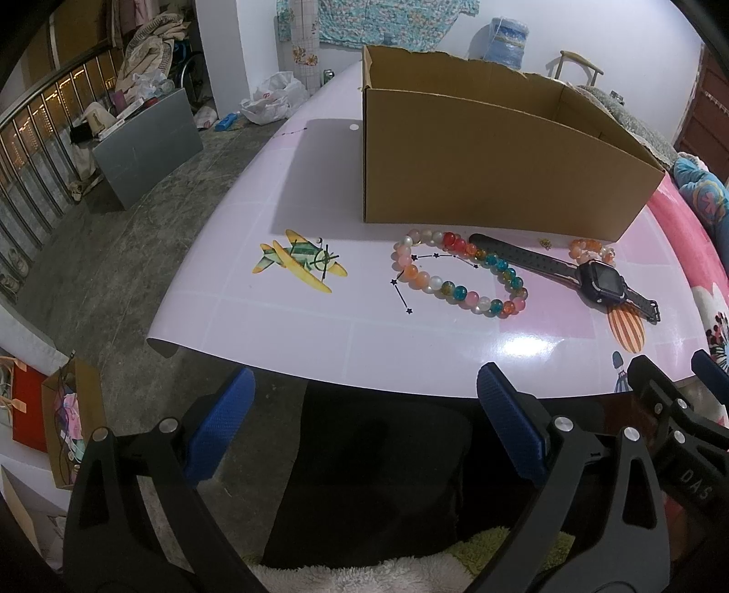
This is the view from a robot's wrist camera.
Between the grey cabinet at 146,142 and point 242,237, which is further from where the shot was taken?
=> the grey cabinet at 146,142
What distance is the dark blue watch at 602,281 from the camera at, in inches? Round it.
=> It's roughly 7 inches from the lens.
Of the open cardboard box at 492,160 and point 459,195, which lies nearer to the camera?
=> The open cardboard box at 492,160 is in front.
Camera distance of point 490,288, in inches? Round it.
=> Its depth is about 8 inches.
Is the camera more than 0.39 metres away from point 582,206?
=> No.
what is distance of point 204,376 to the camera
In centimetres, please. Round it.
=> Point 204,376 sits about 61 centimetres away.
